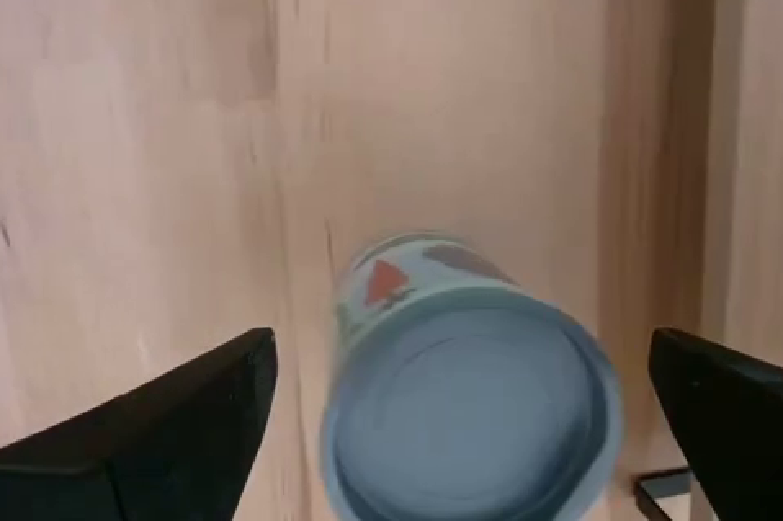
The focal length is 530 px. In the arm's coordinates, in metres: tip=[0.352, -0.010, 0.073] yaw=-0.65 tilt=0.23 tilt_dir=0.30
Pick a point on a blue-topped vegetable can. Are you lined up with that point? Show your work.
Blue-topped vegetable can: pixel (466, 409)
Spot straight below the gripper: (472, 347)
Gap right in the image ≈ -0.002 m
Gap up in the image ≈ -0.013 m
Image right, in the arm's axes = (cos(yaw), sin(yaw)) = (cos(-0.65), sin(-0.65)) = (0.796, -0.605)
Image up, in the arm's axes = (-sin(yaw), cos(yaw)) = (0.605, 0.796)
Move = gap right · image right + gap up · image up = -0.002 · (0.796, -0.605) + (-0.013) · (0.605, 0.796) = (-0.009, -0.009) m
Target = tip + move = (0.352, -0.010) + (-0.009, -0.009) = (0.343, -0.019) m
Distance to move = √((-0.009)² + (-0.009)²) = 0.013 m
Lined up (within 0.02 m)? 0.013 < 0.02, so yes
